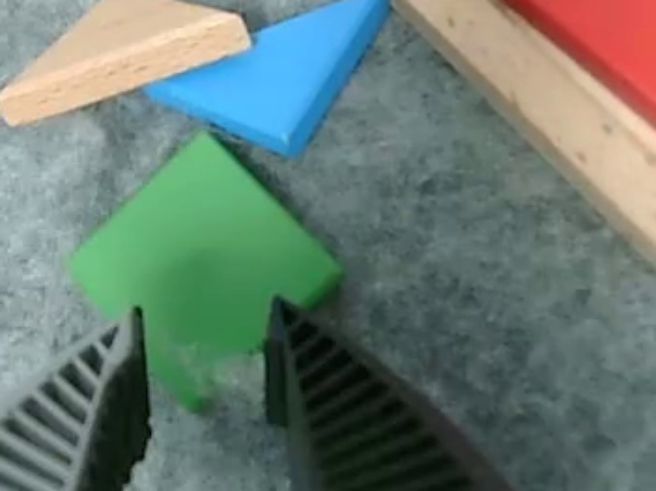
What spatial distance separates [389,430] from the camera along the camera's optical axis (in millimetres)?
101

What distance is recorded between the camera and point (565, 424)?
5.43 inches

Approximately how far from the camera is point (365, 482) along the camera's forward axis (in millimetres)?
93

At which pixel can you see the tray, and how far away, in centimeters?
(475, 21), 13.5 centimeters

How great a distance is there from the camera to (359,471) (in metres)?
0.095

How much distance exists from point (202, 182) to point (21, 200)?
0.121ft

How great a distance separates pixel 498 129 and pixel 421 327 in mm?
34

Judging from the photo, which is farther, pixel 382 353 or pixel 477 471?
pixel 382 353

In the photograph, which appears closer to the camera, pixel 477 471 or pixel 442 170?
pixel 477 471

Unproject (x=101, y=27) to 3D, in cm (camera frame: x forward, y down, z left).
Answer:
(14.0, -3.7, 3.8)

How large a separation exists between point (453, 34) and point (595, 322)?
0.049 meters

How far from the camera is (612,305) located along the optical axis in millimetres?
138

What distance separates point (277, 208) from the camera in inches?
5.28

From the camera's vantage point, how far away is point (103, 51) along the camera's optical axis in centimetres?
13.4

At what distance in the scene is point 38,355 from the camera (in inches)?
5.66

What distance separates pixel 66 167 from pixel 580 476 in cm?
9.7

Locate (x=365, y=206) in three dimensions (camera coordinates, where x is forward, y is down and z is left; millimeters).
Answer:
(139, -6, -6)
